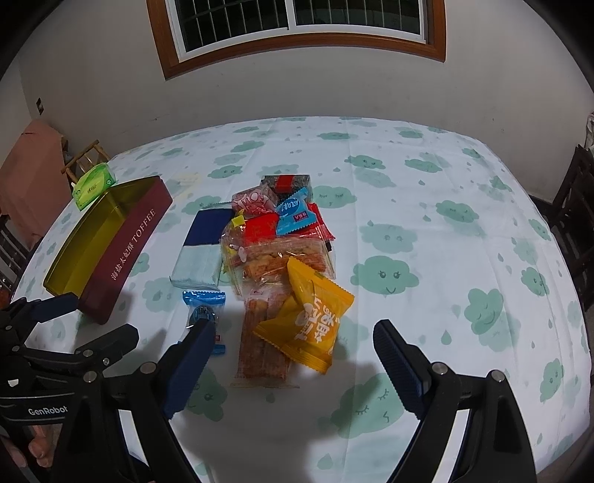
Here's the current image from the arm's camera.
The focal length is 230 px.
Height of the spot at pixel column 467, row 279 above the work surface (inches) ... 0.0
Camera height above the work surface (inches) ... 7.3
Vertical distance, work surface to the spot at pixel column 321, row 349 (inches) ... 0.9
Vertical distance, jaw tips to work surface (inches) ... 2.5
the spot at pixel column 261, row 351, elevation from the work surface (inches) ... 0.7
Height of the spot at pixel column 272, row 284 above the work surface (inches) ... 0.8
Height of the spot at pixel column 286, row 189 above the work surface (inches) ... 1.2
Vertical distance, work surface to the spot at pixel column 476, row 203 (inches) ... 0.0
